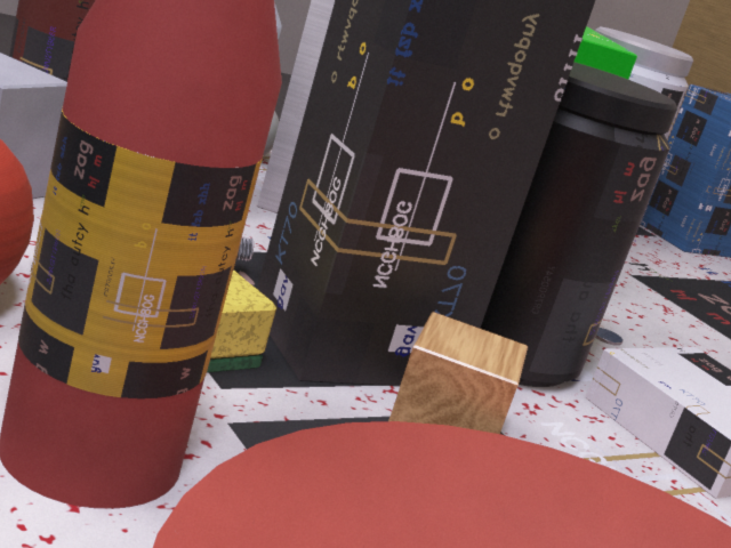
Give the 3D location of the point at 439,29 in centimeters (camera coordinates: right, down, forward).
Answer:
(2.8, -9.3, 40.6)

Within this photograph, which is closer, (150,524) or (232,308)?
(150,524)

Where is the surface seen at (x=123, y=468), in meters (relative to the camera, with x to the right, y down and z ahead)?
(-0.074, 0.060, 0.330)

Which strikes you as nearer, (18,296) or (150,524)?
(150,524)

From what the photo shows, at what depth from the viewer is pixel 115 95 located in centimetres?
28.9

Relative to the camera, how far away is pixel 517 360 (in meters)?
0.43

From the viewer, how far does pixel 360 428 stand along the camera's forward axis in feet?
1.24

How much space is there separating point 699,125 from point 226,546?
65.5 cm

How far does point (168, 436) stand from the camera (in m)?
0.34

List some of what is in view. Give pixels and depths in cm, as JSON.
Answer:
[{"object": "block", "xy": [459, 377], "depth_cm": 41.1}, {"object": "jar", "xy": [579, 220], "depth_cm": 47.9}, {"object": "box", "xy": [721, 172], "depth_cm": 83.2}]

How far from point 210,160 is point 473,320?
20.5 cm

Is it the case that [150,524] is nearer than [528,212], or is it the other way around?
[150,524]

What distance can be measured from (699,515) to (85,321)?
0.760ft

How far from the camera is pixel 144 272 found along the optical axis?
0.30 metres

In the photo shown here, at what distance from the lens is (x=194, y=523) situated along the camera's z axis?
303 mm

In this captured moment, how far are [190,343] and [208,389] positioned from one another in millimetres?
102

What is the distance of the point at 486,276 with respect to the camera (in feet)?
1.53

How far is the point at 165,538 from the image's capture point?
0.952 ft
